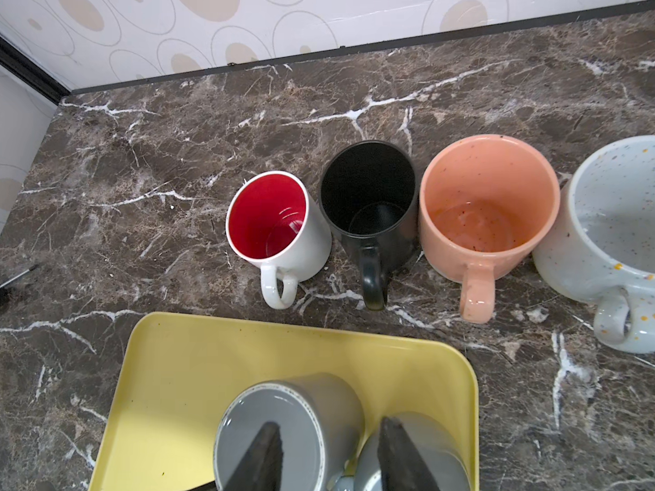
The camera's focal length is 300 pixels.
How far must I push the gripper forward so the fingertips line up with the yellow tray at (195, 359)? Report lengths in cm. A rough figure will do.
about 20 cm

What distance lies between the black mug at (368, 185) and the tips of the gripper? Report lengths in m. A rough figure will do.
about 0.24 m

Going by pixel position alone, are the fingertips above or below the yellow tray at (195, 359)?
below

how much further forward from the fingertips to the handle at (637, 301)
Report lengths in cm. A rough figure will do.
about 9 cm

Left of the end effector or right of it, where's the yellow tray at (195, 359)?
left

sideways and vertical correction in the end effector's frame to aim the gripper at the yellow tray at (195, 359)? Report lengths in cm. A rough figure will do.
15 cm left; 16 cm down

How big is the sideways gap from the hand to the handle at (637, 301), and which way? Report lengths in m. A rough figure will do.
0.18 m right

